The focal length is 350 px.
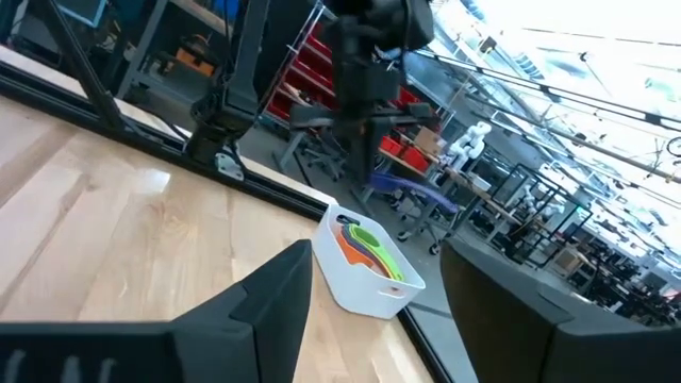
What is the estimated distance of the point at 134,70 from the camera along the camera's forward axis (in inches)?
87.48

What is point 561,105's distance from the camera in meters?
4.922

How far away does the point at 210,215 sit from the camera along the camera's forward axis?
510 mm

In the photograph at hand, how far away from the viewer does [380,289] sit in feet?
1.639

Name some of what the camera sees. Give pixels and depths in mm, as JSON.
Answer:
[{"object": "basket", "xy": [356, 289], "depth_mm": 495}, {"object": "green cup", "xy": [372, 239], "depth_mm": 602}]

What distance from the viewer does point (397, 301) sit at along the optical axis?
0.527 meters

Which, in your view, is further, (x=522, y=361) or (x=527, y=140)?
(x=527, y=140)

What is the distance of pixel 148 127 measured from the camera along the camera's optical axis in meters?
0.589

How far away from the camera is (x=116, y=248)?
0.356 m

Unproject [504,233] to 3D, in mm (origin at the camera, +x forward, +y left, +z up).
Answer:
(5165, -2447, -599)

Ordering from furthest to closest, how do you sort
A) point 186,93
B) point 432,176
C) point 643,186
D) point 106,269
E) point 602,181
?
point 602,181 > point 643,186 > point 432,176 > point 186,93 > point 106,269

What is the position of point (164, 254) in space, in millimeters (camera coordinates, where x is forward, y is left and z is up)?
(387, 200, -69)

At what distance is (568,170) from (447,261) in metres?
5.952

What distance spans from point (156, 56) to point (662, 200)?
5.966 meters

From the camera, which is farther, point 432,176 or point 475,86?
point 475,86

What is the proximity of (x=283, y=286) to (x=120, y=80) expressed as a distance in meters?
2.700

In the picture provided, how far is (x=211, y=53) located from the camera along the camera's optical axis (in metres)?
2.779

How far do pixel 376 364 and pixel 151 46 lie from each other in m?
2.563
